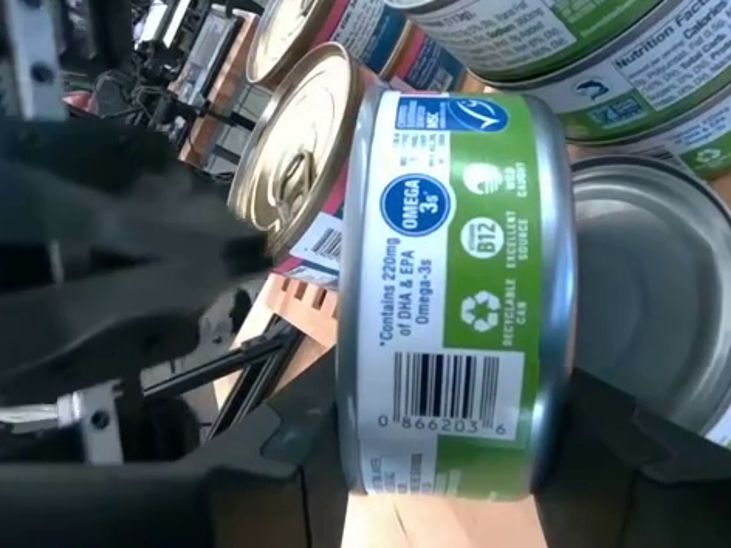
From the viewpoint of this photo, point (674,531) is 54 millimeters away.
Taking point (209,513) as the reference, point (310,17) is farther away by 183 millimeters.
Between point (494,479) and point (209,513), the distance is 58 millimeters.
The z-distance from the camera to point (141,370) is 138 millimeters.
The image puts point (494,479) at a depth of 81 millimeters.
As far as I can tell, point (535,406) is 74 millimeters from the camera.
